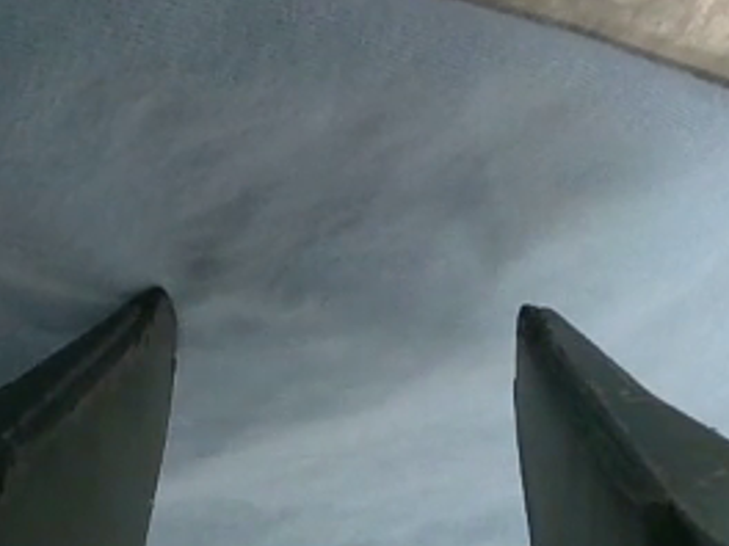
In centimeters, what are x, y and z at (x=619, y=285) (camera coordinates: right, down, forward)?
(4.3, 0.2, 18.4)

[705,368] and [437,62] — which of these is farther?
[705,368]

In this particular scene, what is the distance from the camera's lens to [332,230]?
0.494 ft

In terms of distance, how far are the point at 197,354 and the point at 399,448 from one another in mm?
53

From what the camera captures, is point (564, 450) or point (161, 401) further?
point (161, 401)

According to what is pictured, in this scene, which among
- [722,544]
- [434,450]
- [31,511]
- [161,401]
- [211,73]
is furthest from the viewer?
[434,450]

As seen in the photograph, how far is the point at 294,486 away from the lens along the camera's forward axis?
195 mm

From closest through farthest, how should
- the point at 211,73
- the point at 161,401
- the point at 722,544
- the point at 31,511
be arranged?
the point at 722,544
the point at 31,511
the point at 211,73
the point at 161,401

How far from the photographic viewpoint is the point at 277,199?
14.2 cm

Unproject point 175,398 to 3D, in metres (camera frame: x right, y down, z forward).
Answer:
(-0.028, 0.019, 0.165)

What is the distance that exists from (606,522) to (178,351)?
3.21 inches

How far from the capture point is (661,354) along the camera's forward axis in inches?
8.11

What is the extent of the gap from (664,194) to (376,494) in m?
0.080

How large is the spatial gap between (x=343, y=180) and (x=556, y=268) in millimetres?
48

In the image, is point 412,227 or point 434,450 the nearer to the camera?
point 412,227

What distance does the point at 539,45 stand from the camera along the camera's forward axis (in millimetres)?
139

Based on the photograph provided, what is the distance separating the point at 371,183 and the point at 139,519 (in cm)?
5.2

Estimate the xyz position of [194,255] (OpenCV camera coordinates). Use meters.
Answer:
(-0.023, -0.003, 0.145)

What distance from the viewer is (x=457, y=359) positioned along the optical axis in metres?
0.184

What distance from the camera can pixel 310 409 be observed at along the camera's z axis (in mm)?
180

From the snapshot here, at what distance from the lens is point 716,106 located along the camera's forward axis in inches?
6.28

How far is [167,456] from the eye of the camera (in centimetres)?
17.5
